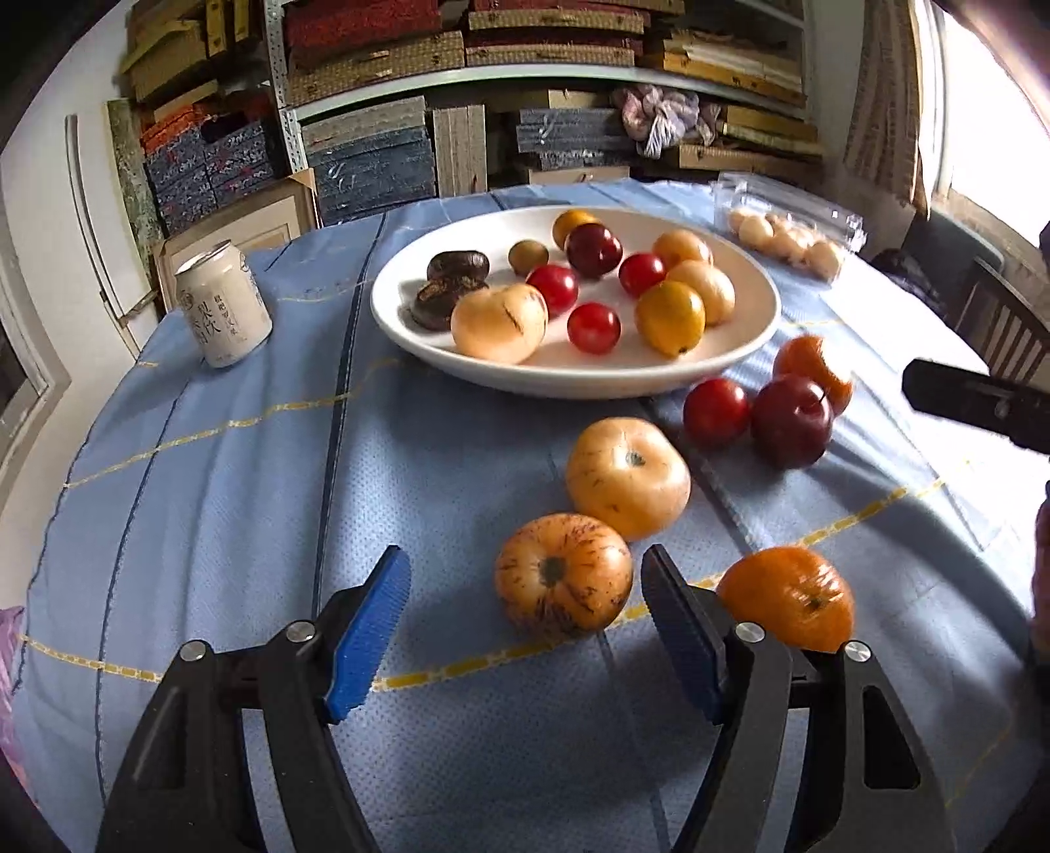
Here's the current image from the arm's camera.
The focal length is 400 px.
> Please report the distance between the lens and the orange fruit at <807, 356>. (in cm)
15 centimetres
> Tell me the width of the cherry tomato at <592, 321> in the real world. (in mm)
27 millimetres
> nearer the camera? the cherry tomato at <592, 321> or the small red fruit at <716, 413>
the small red fruit
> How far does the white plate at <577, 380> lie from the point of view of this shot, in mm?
148 millimetres
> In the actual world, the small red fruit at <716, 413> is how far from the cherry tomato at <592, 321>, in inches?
3 inches
